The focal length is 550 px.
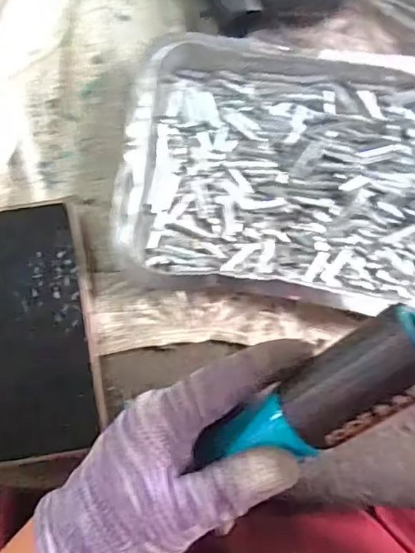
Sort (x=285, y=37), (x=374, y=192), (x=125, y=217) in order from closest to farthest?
(x=125, y=217)
(x=374, y=192)
(x=285, y=37)

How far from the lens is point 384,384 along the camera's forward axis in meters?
0.211

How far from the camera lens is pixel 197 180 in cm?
37.6

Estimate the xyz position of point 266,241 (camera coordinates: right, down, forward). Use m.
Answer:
(0.038, -0.024, 0.375)

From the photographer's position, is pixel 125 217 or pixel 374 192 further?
pixel 374 192

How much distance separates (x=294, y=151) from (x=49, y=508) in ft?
0.896

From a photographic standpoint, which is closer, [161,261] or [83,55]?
[161,261]

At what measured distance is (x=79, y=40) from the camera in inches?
16.13

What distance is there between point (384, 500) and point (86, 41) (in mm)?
377

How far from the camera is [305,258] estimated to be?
0.371m

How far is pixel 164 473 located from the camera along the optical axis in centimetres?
23.1

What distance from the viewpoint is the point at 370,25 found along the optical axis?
43.1 centimetres

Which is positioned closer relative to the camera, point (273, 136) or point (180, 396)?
point (180, 396)

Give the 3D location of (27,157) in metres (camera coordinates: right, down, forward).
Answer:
(-0.129, -0.085, 0.376)

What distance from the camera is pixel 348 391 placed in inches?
8.61

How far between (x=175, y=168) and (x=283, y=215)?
0.081 m

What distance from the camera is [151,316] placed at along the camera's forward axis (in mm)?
348

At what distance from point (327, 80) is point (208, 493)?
0.291 meters

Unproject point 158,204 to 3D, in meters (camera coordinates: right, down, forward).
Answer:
(-0.034, -0.048, 0.365)

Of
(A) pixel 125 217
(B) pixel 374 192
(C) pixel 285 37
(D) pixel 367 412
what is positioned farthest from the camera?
(C) pixel 285 37

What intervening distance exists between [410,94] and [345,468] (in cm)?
25.0

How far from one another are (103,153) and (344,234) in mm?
177

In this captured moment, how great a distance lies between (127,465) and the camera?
0.231 metres
